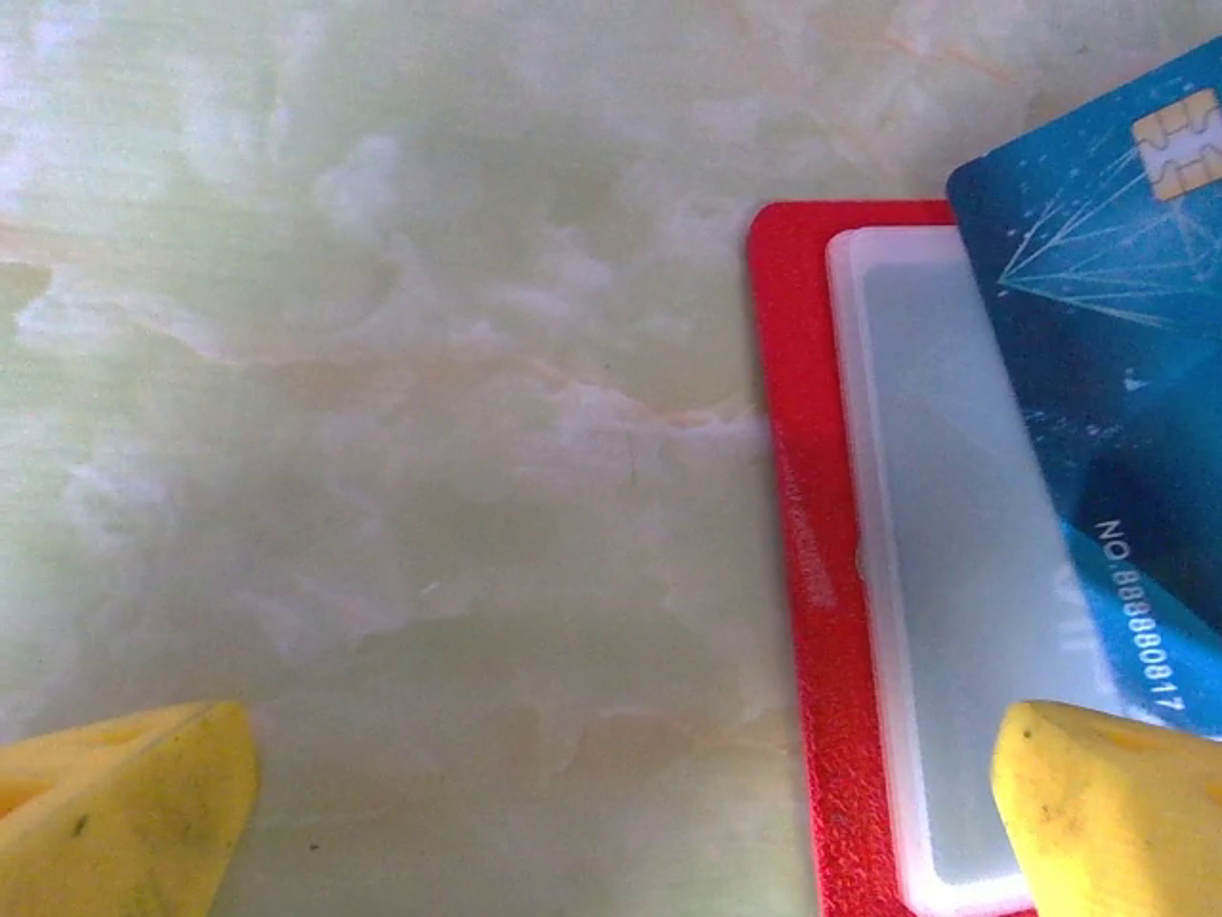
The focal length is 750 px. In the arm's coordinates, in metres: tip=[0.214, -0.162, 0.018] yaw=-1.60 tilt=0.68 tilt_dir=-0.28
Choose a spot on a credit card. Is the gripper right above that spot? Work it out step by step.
Credit card: pixel (1108, 383)
Going straight down, the gripper lands at: (608, 683)
Error right in the image ≈ 0.065 m
Error up in the image ≈ 0.041 m
Image right, in the arm's axes = (cos(yaw), sin(yaw)) = (cos(-1.60), sin(-1.60)) = (-0.029, -1.000)
Image up, in the arm's axes = (-sin(yaw), cos(yaw)) = (1.000, -0.029)
Move = error right × image right + error up × image up = 0.065 × (-0.029, -1.000) + 0.041 × (1.000, -0.029) = (0.039, -0.066) m
Target = tip + move = (0.214, -0.162) + (0.039, -0.066) = (0.253, -0.228) m
Length of the move = √(0.039² + (-0.066)²) = 0.077 m
Lined up (within 0.02 m)? 0.077 ≥ 0.02, so no
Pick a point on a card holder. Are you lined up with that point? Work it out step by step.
Card holder: pixel (793, 574)
Going straight down, the gripper lands at: (608, 683)
Error right in the image ≈ 0.026 m
Error up in the image ≈ 0.015 m
Image right, in the arm's axes = (cos(yaw), sin(yaw)) = (cos(-1.60), sin(-1.60)) = (-0.029, -1.000)
Image up, in the arm's axes = (-sin(yaw), cos(yaw)) = (1.000, -0.029)
Move = error right × image right + error up × image up = 0.026 × (-0.029, -1.000) + 0.015 × (1.000, -0.029) = (0.014, -0.026) m
Target = tip + move = (0.214, -0.162) + (0.014, -0.026) = (0.228, -0.188) m
Length of the move = √(0.014² + (-0.026)²) = 0.030 m
Lined up (within 0.02 m)? 0.030 ≥ 0.02, so no
